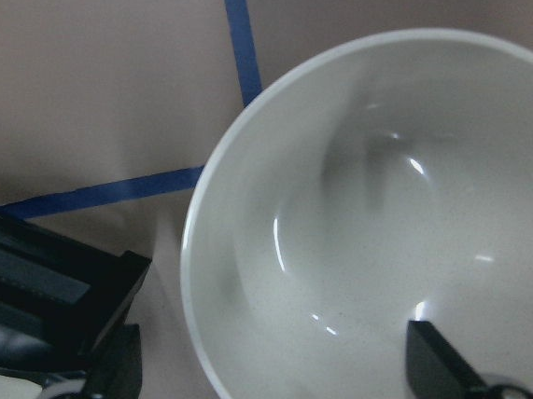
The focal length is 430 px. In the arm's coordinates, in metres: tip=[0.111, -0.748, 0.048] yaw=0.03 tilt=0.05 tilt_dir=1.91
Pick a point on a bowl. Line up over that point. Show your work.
Bowl: at (361, 203)
Spot straight below the gripper: (266, 299)
Error right in the image ≈ 0.047 m
Error up in the image ≈ 0.041 m
Image right, in the arm's axes = (cos(yaw), sin(yaw)) = (cos(0.03), sin(0.03)) = (1.000, 0.030)
Image up, in the arm's axes = (-sin(yaw), cos(yaw)) = (-0.030, 1.000)
Move = error right * image right + error up * image up = 0.047 * (1.000, 0.030) + 0.041 * (-0.030, 1.000) = (0.046, 0.042) m
Goal = tip + move = (0.111, -0.748) + (0.046, 0.042) = (0.157, -0.706) m
Distance to move = sqrt(0.046^2 + 0.042^2) = 0.062 m
Lined up to begin with (within 0.02 m)? 0.062 >= 0.02, so no
